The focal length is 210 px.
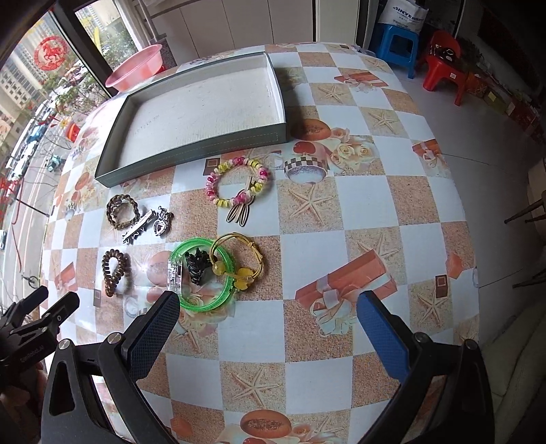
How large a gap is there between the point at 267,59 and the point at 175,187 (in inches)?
10.43

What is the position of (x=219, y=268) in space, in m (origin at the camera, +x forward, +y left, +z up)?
(0.188, 0.044, -0.033)

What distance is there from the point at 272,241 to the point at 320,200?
0.069 m

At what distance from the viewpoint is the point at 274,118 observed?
10.13 inches

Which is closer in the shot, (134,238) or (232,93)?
(134,238)

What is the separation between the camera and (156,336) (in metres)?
0.077

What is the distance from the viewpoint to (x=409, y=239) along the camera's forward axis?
193 mm

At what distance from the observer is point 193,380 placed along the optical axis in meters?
0.176

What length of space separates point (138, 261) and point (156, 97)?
329 millimetres

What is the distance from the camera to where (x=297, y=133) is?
248 mm

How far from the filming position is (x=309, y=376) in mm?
168

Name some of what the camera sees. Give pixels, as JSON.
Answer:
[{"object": "translucent green plastic bangle", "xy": [201, 273]}, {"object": "pink-and-yellow coiled hair tie", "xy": [239, 181]}]

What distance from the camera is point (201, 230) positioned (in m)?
0.225

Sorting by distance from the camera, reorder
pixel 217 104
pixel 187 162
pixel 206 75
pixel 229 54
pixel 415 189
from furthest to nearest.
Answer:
pixel 229 54 > pixel 206 75 > pixel 217 104 > pixel 187 162 > pixel 415 189

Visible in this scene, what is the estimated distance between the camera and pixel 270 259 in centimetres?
20.7

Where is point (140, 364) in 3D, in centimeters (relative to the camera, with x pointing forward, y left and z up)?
(6.0, 5.1, -5.2)

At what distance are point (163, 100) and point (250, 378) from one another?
0.457 metres

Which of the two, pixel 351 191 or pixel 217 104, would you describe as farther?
pixel 217 104
